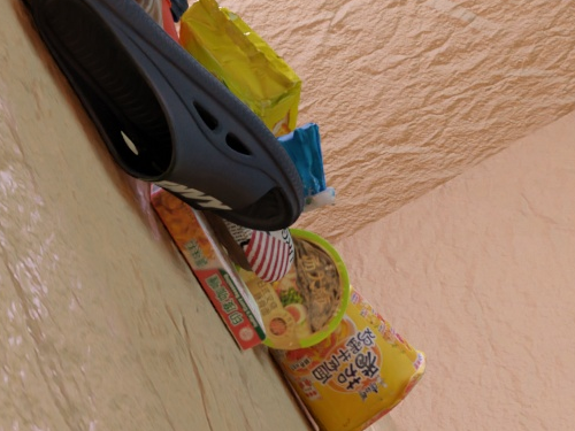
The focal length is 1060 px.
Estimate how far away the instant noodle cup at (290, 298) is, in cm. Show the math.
Endpoints: (291, 228), (329, 336)
Physical size: about 11.1 cm
Size in pixels = sqrt((329 - 291)^2 + (336 - 228)^2) = 114 px
Distance from the camera = focal length * physical size / size in pixels = 1060 * 11.1 / 114 = 103.2 cm
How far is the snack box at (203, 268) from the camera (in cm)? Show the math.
Endpoints: (162, 189), (258, 346)
Physical size: about 15.7 cm
Size in pixels = sqrt((258 - 162)^2 + (346 - 189)^2) = 184 px
Distance from the camera = focal length * physical size / size in pixels = 1060 * 15.7 / 184 = 90.4 cm
